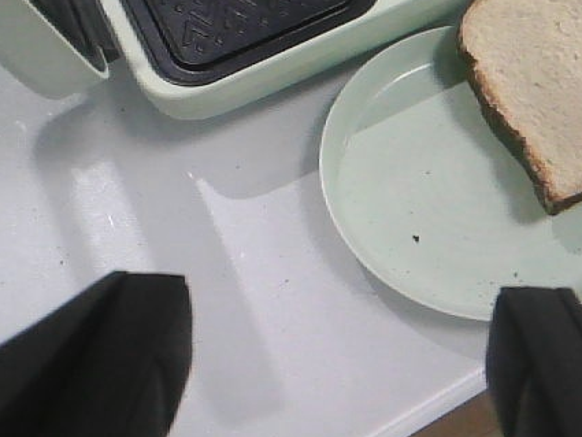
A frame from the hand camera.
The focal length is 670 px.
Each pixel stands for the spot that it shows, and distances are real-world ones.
Any idea how far the spot at pixel x=223, y=13 is from the spot at pixel x=237, y=188? 101 mm
Taking 70 mm as the threshold, is the spot at pixel x=174, y=321 beyond it from the camera? Answer yes or no. yes
Estimate the distance between the camera and the spot at pixel x=475, y=59. 370 mm
How far does the spot at pixel x=223, y=13 lie from the point of view of this shot? 381 mm
the spot at pixel x=129, y=408 vs the spot at pixel x=475, y=15, which is further away the spot at pixel x=475, y=15
What is the distance between the spot at pixel x=129, y=408 and the spot at pixel x=475, y=15, measured point to point? 349 mm
I'd like the distance from the camera to the spot at pixel x=237, y=188. 395 mm
Where along the depth axis is the spot at pixel x=237, y=160, counting from the camera? 403 mm
